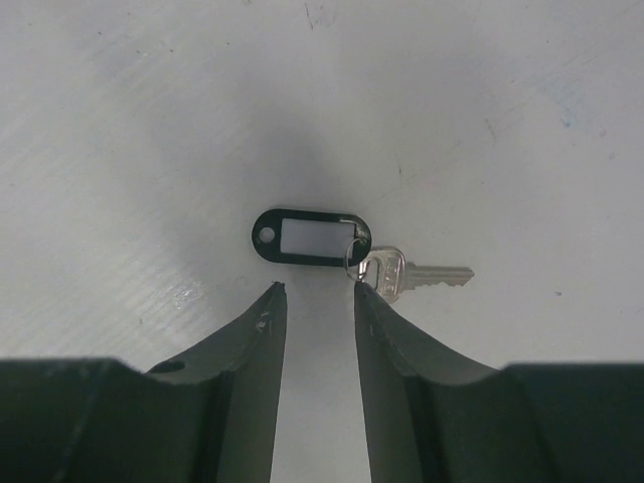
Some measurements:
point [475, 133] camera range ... 16.6cm
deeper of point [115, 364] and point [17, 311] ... point [17, 311]
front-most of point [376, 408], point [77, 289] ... point [376, 408]
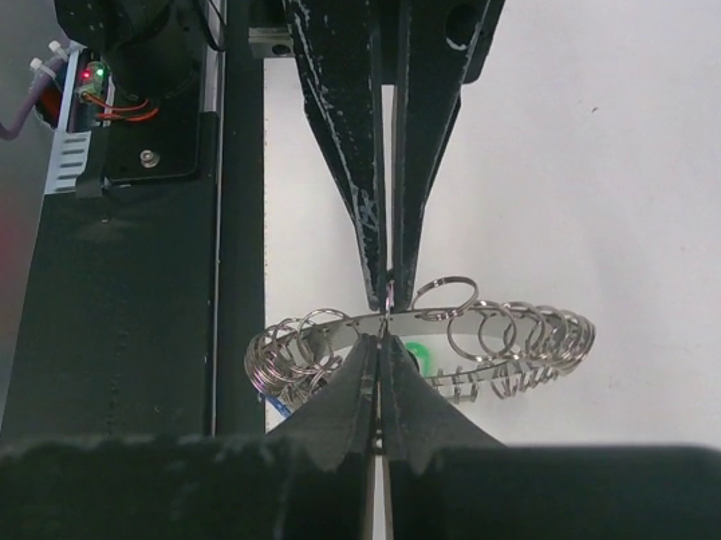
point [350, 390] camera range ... 10.2cm
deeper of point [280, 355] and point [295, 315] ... point [295, 315]
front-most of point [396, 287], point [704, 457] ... point [704, 457]
